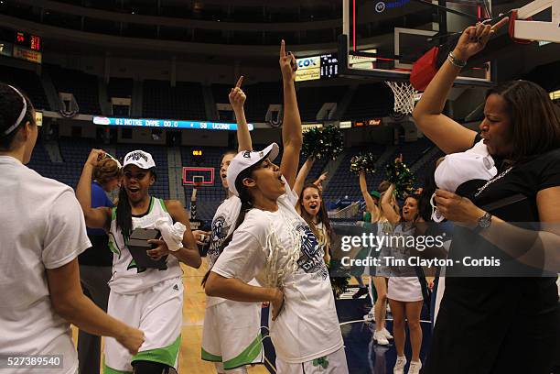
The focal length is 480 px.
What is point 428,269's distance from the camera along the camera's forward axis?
10.1 feet

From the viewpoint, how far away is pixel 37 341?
4.68ft

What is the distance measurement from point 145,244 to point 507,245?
201 centimetres

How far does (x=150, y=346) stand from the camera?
2.68m

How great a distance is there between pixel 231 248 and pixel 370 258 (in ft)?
2.27

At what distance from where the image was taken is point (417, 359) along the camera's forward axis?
4.34 m

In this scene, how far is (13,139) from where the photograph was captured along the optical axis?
1.43m

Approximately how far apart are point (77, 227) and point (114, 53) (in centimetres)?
2722

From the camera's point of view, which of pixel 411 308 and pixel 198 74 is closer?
pixel 411 308

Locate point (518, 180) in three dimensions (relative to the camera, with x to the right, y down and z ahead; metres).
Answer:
(0.77, -0.02, 1.54)

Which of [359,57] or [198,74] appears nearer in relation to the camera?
[359,57]

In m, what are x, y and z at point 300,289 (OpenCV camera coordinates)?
(0.09, 0.46, 2.16)

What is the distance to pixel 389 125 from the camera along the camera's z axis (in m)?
25.0

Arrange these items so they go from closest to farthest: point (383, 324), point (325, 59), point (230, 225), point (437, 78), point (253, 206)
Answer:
point (437, 78) → point (253, 206) → point (230, 225) → point (383, 324) → point (325, 59)

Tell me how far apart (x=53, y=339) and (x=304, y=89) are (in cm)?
2670

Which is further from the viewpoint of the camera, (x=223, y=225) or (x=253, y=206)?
(x=223, y=225)

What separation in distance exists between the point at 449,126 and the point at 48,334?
166cm

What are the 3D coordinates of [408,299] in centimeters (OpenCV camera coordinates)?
(121, 105, 448)

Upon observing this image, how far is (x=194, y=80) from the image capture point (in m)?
27.7

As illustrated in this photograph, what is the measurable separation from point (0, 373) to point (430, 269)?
2.43 meters

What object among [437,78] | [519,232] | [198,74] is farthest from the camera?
[198,74]

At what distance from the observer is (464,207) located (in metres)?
1.51

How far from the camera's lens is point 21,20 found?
22797mm
